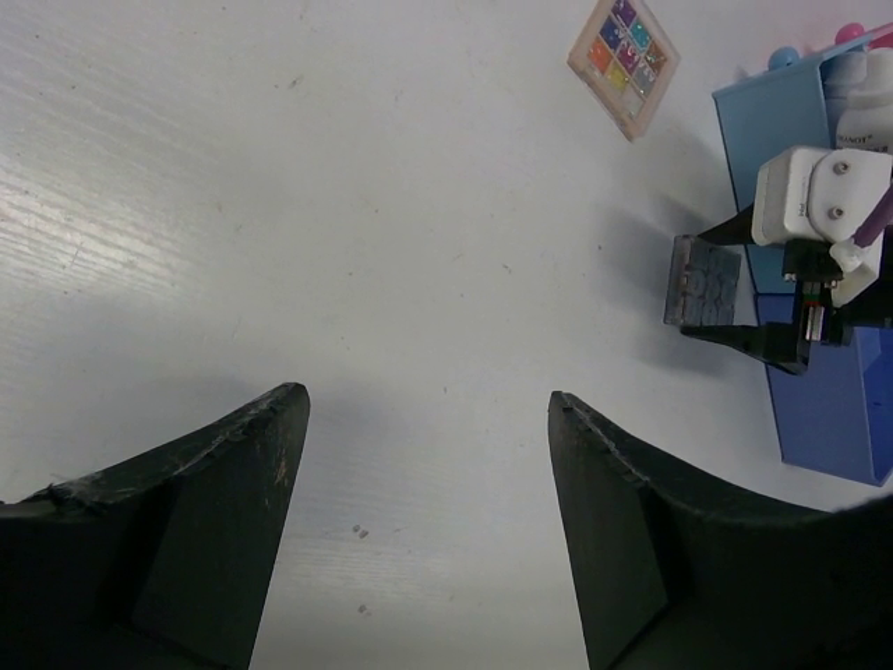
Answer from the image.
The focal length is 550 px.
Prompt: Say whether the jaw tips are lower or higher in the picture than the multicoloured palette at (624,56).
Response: lower

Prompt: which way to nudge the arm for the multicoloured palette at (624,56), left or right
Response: right

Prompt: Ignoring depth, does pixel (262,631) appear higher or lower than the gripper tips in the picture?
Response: lower

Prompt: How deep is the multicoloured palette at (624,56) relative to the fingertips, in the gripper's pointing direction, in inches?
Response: 11.0

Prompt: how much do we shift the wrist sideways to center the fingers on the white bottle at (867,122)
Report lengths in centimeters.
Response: right 26.5

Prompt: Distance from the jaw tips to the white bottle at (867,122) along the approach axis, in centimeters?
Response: 23.9

